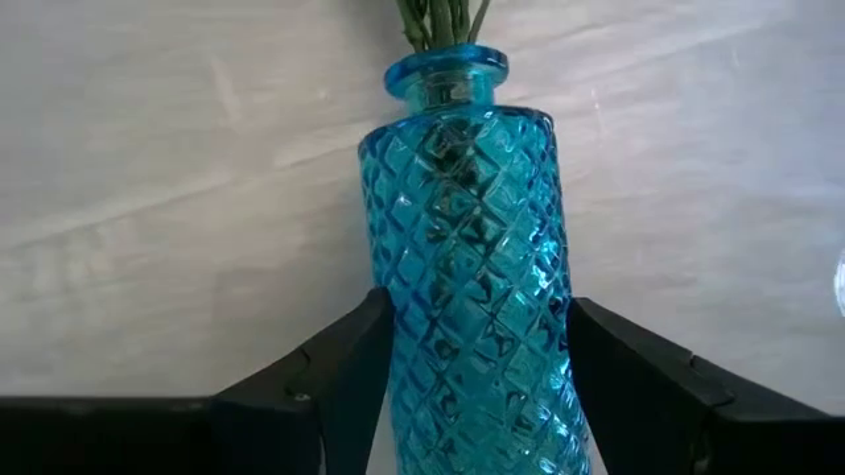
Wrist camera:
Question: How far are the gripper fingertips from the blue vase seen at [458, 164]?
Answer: About 0.039m.

